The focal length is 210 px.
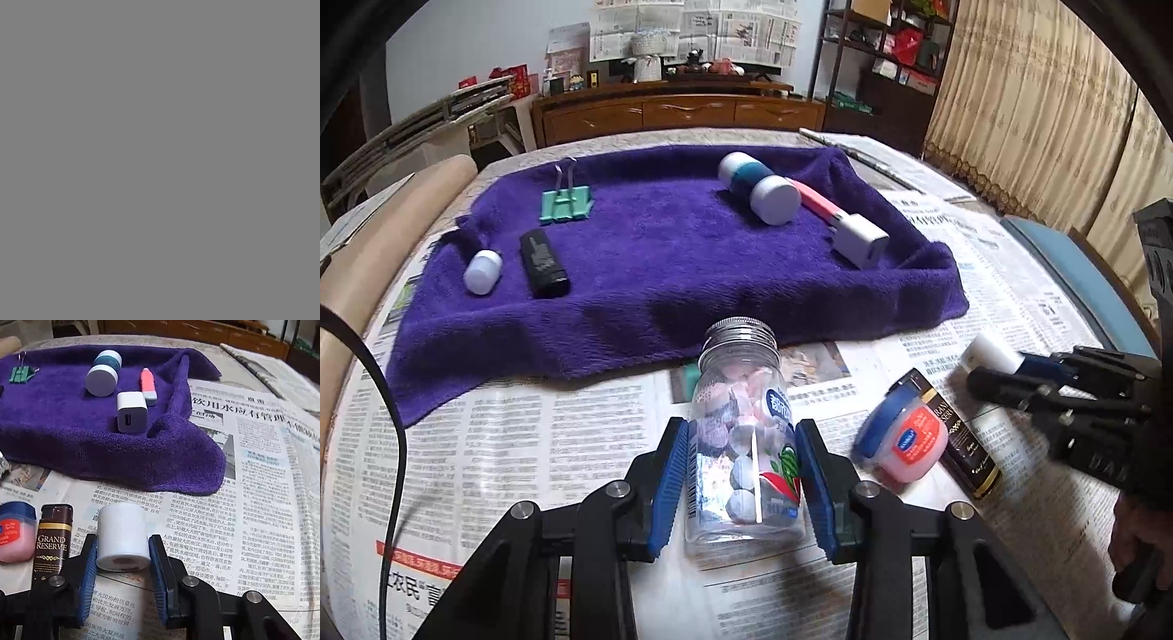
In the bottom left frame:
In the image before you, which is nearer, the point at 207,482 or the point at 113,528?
the point at 113,528

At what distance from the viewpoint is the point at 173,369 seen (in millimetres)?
247

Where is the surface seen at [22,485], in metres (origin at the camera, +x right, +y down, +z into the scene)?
(-0.110, 0.004, 0.146)

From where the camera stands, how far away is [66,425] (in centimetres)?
18.8

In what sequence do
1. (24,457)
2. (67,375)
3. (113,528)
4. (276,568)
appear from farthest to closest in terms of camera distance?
(67,375) > (24,457) > (276,568) > (113,528)

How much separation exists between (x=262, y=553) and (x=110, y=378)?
0.702 feet

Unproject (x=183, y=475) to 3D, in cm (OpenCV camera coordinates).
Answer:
(1.7, -0.4, 15.4)

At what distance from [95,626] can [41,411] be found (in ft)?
0.709

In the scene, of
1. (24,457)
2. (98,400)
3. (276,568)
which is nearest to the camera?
(276,568)

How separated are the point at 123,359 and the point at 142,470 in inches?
8.47

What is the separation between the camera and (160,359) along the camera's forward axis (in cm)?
26.4

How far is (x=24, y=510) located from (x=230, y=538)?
13.6cm

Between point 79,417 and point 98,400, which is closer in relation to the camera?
point 79,417

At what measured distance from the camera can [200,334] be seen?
159.4cm

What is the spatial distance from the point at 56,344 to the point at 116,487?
0.482 m

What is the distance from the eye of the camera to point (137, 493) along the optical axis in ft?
0.497

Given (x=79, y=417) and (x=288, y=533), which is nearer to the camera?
(x=288, y=533)

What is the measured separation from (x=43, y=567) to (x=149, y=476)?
9.1cm

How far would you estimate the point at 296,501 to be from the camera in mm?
159

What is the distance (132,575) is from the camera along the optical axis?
115 mm

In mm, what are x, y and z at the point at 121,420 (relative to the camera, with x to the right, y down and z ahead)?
(-32, -50, 174)

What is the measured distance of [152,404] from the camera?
212mm

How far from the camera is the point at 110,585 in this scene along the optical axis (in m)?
0.110
